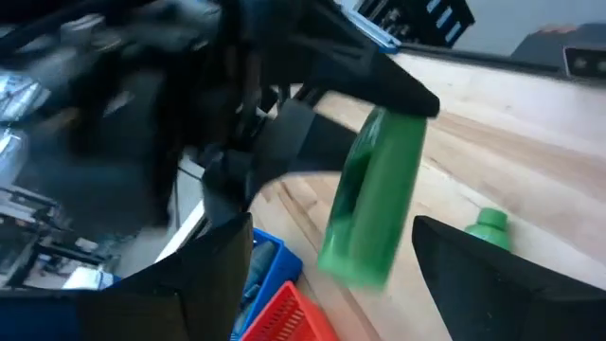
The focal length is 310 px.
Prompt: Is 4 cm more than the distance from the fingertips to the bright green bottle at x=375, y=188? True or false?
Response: True.

